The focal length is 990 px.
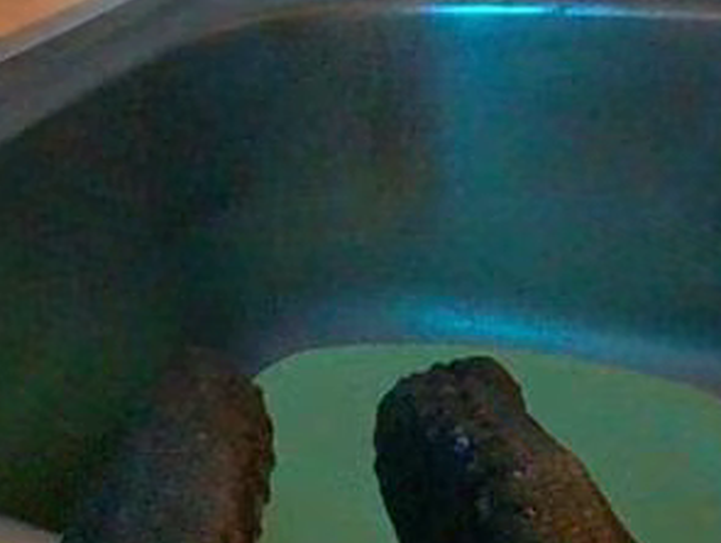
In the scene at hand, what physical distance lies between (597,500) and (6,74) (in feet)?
1.00

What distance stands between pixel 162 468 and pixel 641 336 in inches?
16.28

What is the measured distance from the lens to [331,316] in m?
0.46

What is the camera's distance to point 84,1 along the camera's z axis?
438mm

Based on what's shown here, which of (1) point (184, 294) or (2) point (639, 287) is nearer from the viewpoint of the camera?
(1) point (184, 294)

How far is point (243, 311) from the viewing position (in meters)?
0.43

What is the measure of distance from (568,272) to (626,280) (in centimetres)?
2.6

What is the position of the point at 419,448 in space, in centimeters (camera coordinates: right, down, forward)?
(0.5, 1.6, 8.9)

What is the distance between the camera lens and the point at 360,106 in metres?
0.44

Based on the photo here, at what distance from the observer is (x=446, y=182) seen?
454 mm

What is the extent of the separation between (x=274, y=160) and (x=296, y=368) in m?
0.10

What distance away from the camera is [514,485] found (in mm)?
76

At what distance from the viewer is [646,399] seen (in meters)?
0.43

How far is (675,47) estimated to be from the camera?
0.42m

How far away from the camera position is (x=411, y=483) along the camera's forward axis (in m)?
0.09

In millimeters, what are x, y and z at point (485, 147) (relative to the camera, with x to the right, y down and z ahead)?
(55, -55, 448)

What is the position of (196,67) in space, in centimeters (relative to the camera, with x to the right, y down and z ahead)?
(-6.6, -8.2, 39.3)

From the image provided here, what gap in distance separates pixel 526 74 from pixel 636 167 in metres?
0.06

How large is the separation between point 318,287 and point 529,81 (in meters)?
0.13
